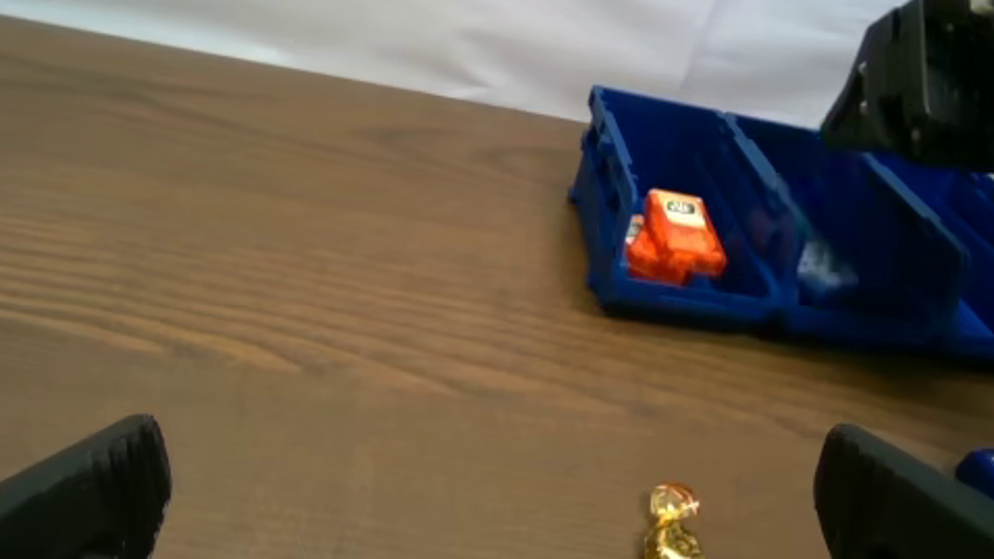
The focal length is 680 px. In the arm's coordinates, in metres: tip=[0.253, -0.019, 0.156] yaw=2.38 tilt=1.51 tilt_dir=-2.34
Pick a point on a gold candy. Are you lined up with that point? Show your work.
Gold candy: pixel (670, 547)
Going straight down, the gripper lands: below the image
Error right in the image ≈ 0.101 m
Error up in the image ≈ 0.099 m
Image right, in the arm's axes = (cos(yaw), sin(yaw)) = (cos(2.38), sin(2.38)) = (-0.724, 0.690)
Image up, in the arm's axes = (-sin(yaw), cos(yaw)) = (-0.690, -0.724)
Move = error right * image right + error up * image up = 0.101 * (-0.724, 0.690) + 0.099 * (-0.690, -0.724) = (-0.141, -0.002) m
Target = tip + move = (0.253, -0.019) + (-0.141, -0.002) = (0.112, -0.021) m
Length of the move = sqrt((-0.141)^2 + (-0.002)^2) = 0.141 m
Lined up (within 0.02 m)? 0.141 >= 0.02, so no
